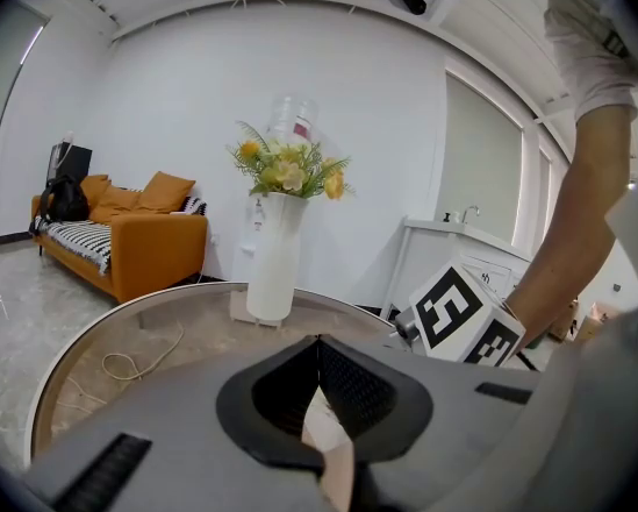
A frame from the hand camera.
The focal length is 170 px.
Are the camera and the spot at pixel 459,332 separated by more than 0.2 meters? Yes or no?
Answer:
no
Tell me how far it is between the spot at pixel 339,107 and the spot at pixel 278,134. Use m. Digits only.
Answer:
0.589
The spot at pixel 212,291 or the spot at pixel 457,283: which one is farther away from the camera?
Answer:
spot at pixel 212,291
Which is closer to where the photo was taken from, the spot at pixel 278,134 or the spot at pixel 226,121?
Answer:
spot at pixel 278,134
Please tell me the depth of the spot at pixel 339,107 as seen from the camera. Use m. Digits only.
Answer:
1.015
